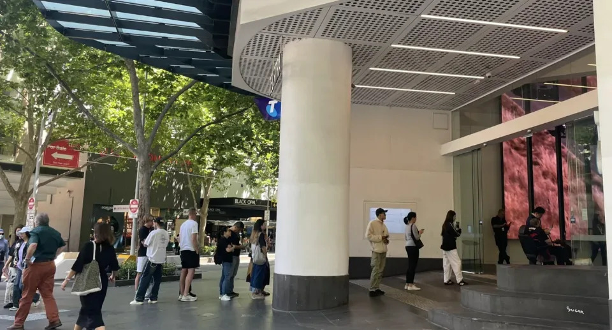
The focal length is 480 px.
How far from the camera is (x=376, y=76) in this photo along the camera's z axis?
10.3 metres

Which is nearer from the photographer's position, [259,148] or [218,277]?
[218,277]

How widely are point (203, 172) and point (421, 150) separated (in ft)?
59.7

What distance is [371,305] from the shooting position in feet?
27.5

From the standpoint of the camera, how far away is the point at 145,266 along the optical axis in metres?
9.05

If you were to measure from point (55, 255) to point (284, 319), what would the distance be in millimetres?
3496

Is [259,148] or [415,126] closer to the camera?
[415,126]

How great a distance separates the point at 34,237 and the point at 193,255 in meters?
3.17

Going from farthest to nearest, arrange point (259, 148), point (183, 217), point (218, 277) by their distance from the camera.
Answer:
point (183, 217) > point (259, 148) > point (218, 277)

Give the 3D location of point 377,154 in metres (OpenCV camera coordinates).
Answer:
(1.83, -0.26, 12.45)

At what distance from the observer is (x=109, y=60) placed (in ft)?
51.1

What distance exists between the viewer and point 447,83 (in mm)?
10727

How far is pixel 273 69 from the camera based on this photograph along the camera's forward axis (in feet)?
32.3

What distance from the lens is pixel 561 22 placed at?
7.52 metres

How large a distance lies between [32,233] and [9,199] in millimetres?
23027

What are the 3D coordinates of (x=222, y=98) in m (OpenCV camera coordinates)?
(-2.84, -2.26, 16.50)

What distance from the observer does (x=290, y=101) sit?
27.3 ft

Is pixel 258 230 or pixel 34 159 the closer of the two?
pixel 258 230

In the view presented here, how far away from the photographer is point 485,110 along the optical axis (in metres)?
11.4

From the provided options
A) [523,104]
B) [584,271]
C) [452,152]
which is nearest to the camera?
[584,271]

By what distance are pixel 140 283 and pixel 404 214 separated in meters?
6.57

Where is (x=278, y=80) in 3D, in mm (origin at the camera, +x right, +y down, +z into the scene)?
(-555, -1725, 9914)

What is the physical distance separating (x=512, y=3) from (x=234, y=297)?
23.9 ft
